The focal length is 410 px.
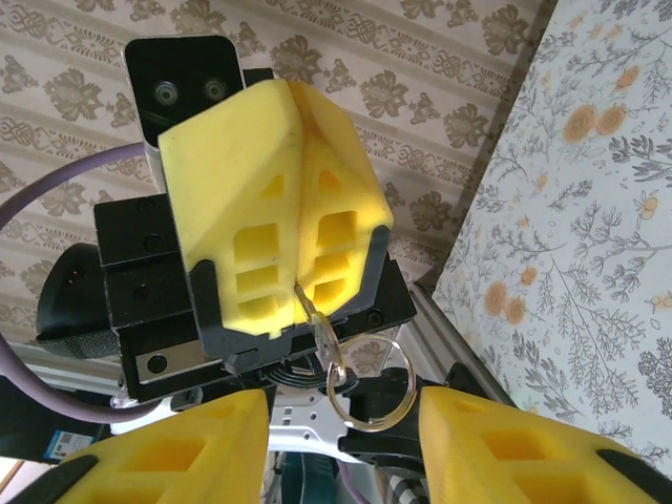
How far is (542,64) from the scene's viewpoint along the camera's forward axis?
19.94 inches

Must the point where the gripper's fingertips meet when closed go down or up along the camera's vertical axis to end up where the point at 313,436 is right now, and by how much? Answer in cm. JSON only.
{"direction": "down", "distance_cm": 13.4}

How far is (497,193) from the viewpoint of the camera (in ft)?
1.727

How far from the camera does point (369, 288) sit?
11.6cm

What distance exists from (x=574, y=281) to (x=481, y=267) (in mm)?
154

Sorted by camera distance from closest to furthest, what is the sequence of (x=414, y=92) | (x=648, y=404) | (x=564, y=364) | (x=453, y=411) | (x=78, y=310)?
1. (x=453, y=411)
2. (x=78, y=310)
3. (x=648, y=404)
4. (x=564, y=364)
5. (x=414, y=92)

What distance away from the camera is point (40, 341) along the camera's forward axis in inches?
7.55

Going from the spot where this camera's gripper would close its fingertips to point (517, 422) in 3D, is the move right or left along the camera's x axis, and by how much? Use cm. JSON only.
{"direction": "right", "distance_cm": 3.0}

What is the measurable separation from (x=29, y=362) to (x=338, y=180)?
2.515 feet

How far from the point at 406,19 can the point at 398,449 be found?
54.6 centimetres

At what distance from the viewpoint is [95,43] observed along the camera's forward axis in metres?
0.534

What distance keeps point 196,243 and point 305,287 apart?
32 mm

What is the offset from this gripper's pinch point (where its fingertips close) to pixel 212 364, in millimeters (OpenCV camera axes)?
(-43, 2, 43)

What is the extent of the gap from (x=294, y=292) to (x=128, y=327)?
62 mm

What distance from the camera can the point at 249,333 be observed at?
0.356 feet

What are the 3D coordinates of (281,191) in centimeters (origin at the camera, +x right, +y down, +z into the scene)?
(-1.1, -1.2, 8.1)

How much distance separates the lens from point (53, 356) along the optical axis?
0.656 meters

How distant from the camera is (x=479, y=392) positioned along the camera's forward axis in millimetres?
446

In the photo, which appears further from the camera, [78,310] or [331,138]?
[78,310]

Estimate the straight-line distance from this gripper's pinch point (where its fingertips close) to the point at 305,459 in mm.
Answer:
781

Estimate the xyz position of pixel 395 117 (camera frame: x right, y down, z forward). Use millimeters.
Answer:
(84, -202, 613)

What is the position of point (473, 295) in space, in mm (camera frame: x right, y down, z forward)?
(169, 55, 516)

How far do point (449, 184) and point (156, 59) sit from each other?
0.562 m

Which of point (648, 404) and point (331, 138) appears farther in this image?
point (648, 404)

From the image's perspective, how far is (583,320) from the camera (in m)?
0.345

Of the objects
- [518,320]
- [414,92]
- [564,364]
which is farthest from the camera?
[414,92]

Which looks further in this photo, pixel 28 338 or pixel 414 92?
pixel 28 338
